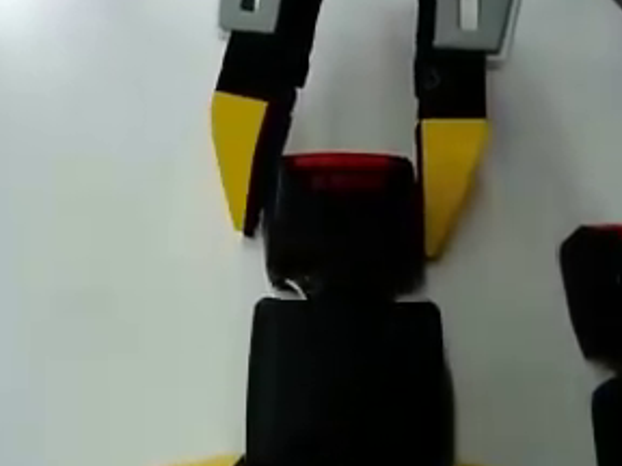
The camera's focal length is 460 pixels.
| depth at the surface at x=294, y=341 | 113mm |
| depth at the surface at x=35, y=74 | 242mm |
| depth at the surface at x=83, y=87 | 227mm |
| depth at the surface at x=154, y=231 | 170mm |
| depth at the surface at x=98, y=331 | 149mm |
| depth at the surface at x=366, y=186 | 143mm |
